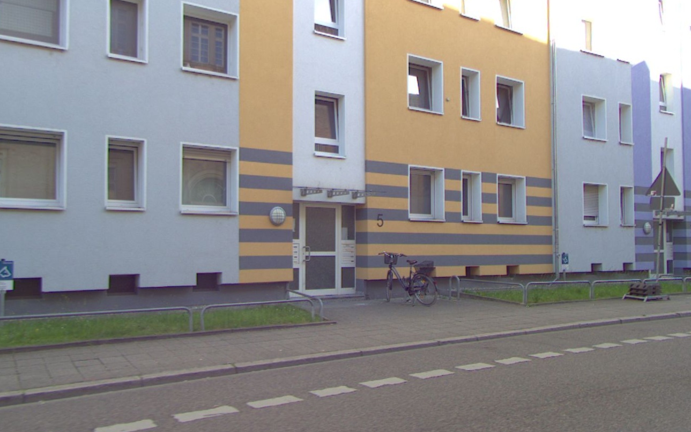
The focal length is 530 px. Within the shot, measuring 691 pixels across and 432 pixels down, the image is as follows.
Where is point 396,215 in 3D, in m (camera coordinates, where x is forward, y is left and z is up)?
(13.51, -1.26, 0.02)

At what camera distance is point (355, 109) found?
1294 centimetres

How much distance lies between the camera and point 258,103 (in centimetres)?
1134

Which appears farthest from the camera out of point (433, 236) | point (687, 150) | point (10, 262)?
point (687, 150)

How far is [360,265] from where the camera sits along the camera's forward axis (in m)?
13.0

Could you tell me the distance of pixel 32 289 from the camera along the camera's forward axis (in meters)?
9.02

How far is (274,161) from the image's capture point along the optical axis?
11.5m

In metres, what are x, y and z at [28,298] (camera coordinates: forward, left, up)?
(8.69, 5.55, -1.39)

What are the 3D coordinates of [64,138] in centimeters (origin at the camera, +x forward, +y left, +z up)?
(900, 503, 134)

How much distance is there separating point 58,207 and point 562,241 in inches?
581

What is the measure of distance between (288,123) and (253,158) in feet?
3.98

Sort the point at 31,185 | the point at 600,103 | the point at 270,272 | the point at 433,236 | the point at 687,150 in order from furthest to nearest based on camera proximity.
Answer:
1. the point at 687,150
2. the point at 600,103
3. the point at 433,236
4. the point at 270,272
5. the point at 31,185

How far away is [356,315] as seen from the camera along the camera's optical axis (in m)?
9.93

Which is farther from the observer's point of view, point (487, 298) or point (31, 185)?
point (487, 298)

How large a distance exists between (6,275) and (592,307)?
11353mm

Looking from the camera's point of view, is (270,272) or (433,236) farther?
(433,236)

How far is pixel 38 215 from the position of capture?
8703mm

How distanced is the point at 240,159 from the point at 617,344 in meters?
7.39

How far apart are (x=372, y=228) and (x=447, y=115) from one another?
396 cm

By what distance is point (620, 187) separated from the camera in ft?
64.7

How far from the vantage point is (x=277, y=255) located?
1146 centimetres

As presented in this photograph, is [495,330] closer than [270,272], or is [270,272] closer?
[495,330]

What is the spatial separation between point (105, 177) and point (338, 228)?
5622mm
